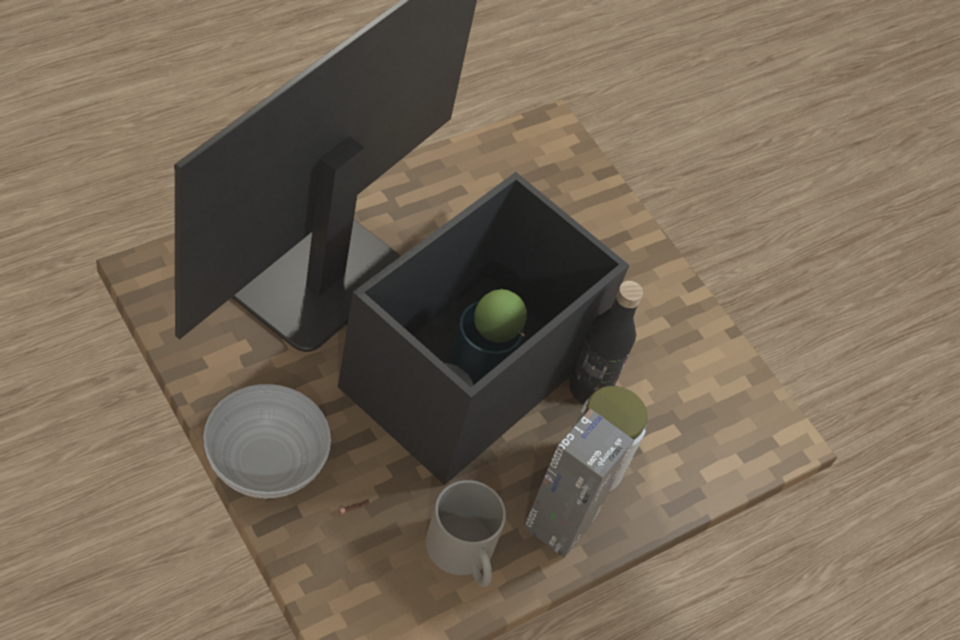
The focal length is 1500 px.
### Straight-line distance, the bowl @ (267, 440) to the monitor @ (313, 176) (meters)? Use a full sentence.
The straight-line distance between the bowl @ (267, 440) and the monitor @ (313, 176) is 0.35 m.

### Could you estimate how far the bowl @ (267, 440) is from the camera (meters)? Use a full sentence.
The camera's distance to the bowl @ (267, 440) comes out to 1.93 m.

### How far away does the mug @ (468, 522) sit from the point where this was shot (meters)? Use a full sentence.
The range from the camera to the mug @ (468, 522) is 1.91 m.

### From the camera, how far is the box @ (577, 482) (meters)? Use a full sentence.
The estimated depth of the box @ (577, 482) from the camera is 1.78 m.

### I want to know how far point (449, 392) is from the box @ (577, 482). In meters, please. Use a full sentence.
The Euclidean distance from point (449, 392) to the box @ (577, 482) measures 0.19 m.

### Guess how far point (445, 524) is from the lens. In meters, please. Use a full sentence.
Seen from the camera, point (445, 524) lies at a depth of 1.91 m.

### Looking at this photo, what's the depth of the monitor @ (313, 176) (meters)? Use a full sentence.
The depth of the monitor @ (313, 176) is 1.87 m.

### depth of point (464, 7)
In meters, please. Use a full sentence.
The camera's distance to point (464, 7) comes out to 1.93 m.

